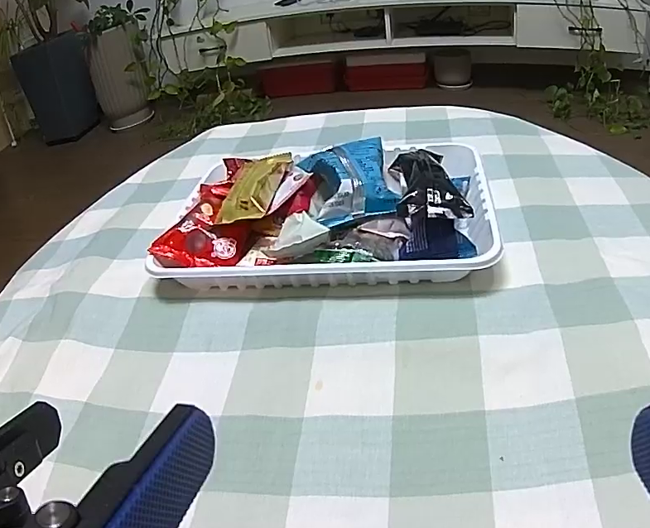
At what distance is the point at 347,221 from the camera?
1.272ft

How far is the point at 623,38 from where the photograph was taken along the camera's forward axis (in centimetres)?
153.5

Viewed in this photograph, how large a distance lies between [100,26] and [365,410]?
230.3 centimetres

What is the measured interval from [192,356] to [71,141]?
2419mm

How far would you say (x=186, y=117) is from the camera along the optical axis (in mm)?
2191

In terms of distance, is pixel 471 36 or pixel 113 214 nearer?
pixel 113 214

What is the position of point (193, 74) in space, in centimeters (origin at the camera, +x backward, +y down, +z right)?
(-205.8, -80.9, -59.9)

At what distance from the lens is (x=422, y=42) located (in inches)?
72.78

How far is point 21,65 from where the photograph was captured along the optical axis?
2.054 m

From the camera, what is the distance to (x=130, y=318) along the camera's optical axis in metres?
0.385

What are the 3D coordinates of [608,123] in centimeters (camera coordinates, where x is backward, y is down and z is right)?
(-157.2, -51.6, 100.4)

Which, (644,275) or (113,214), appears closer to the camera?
(644,275)

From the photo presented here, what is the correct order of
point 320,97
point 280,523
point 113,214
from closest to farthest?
point 280,523 → point 113,214 → point 320,97

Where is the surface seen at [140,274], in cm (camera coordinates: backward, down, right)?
(-43.0, 0.9, -16.5)

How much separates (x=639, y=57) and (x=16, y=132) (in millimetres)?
3256

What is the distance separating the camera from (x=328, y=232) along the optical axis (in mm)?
378

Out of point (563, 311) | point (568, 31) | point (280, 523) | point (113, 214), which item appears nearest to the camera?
point (280, 523)

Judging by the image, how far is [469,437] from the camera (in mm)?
261

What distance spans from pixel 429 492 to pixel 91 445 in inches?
8.40

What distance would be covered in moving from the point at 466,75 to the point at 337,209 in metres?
1.827

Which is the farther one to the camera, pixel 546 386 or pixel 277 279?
pixel 277 279

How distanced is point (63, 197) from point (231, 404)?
1.857m

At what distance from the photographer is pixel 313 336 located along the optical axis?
13.47 inches
